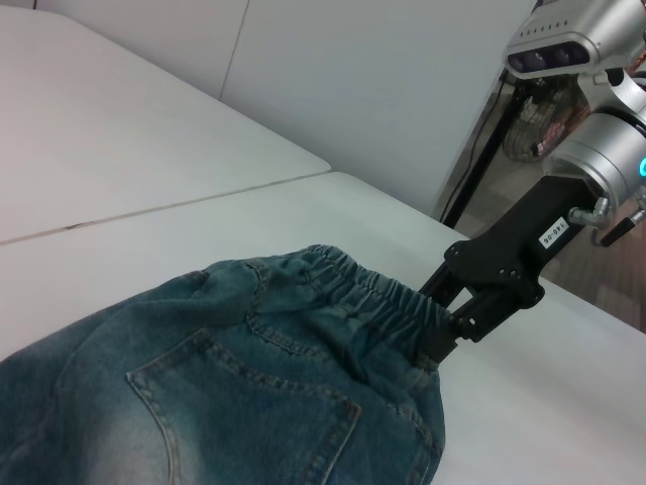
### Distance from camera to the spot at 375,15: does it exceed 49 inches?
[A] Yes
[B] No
[B] No

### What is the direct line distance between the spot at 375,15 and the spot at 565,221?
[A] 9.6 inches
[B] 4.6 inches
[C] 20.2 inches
[C] 20.2 inches

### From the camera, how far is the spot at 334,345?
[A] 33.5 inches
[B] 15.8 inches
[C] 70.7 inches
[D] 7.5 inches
[B] 15.8 inches

